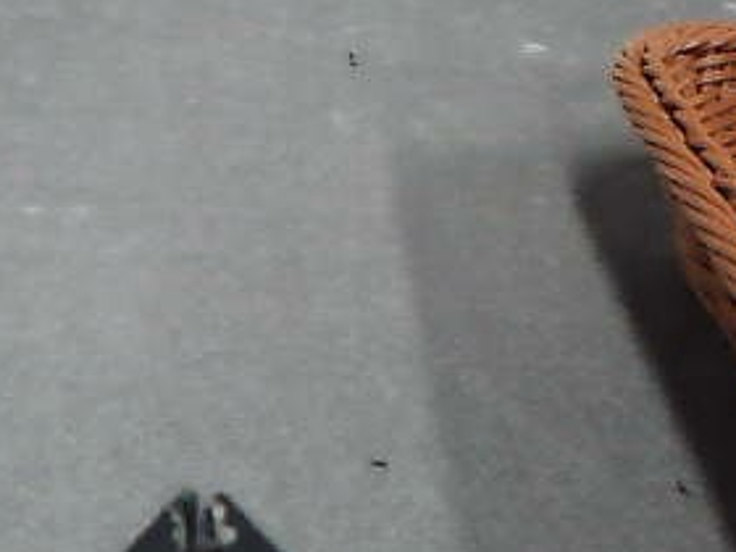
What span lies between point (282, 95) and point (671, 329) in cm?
18.8

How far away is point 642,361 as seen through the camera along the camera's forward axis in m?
0.345

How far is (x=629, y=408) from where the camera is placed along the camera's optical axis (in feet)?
1.077

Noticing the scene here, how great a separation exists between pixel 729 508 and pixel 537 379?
60 mm

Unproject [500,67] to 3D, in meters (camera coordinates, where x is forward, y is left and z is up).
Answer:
(0.504, -0.054, 0.086)

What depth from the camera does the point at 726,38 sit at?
0.379 m

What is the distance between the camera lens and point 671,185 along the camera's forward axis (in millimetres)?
311

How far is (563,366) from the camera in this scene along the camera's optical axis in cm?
34.2

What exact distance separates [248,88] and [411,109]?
6.6 centimetres

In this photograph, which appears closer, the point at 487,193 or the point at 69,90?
the point at 487,193

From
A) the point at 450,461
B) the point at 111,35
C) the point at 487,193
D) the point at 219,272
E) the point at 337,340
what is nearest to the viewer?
the point at 450,461

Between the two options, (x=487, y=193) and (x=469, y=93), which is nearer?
(x=487, y=193)

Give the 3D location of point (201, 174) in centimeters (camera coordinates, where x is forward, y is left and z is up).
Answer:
(42.0, 5.9, 3.6)

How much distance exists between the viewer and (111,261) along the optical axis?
373 mm

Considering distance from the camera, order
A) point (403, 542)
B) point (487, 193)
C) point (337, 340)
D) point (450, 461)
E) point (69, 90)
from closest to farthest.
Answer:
point (403, 542)
point (450, 461)
point (337, 340)
point (487, 193)
point (69, 90)

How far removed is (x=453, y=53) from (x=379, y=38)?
0.034 metres

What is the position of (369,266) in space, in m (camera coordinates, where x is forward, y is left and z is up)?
(0.377, 0.000, 0.003)

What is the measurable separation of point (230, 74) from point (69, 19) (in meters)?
0.095

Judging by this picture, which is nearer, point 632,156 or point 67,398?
point 67,398

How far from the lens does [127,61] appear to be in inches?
19.50

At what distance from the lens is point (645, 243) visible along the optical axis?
0.396m

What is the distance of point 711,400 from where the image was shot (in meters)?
0.332

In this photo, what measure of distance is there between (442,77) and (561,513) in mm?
243
